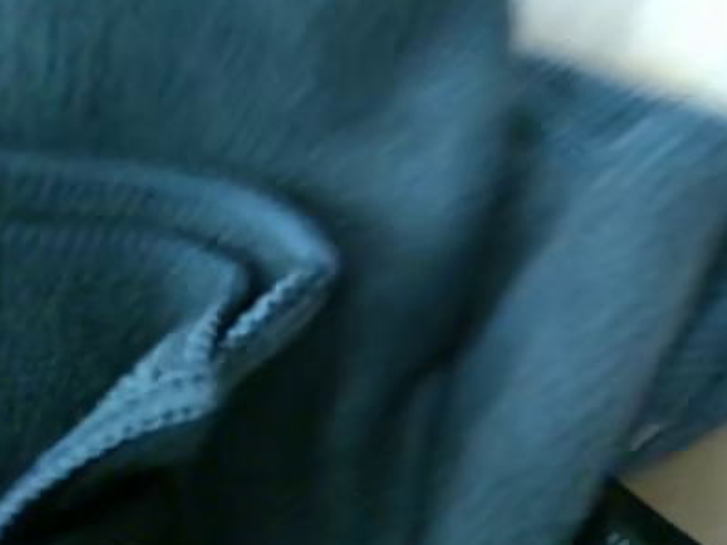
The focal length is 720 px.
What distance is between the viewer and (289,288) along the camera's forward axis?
10.0cm

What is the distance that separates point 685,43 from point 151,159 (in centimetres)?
8.4

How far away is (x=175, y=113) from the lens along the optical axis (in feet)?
0.330

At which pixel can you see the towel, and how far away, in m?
[416, 231], 0.105 m

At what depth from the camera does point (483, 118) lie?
0.102m

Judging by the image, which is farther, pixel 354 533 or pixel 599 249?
pixel 354 533

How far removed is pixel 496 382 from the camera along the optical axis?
10.1 centimetres

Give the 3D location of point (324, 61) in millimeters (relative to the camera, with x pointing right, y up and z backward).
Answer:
(-5, 28, -99)

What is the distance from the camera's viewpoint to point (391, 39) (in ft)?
0.325

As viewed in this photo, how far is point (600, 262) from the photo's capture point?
3.66 inches

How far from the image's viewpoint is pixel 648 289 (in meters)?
0.090

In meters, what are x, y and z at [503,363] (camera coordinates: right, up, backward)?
(0.020, -0.013, -0.101)

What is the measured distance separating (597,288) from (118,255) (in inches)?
2.56

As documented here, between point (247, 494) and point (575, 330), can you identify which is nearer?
point (575, 330)

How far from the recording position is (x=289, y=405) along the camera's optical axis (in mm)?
113

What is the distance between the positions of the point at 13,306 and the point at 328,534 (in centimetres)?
5.7

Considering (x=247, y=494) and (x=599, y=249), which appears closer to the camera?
(x=599, y=249)
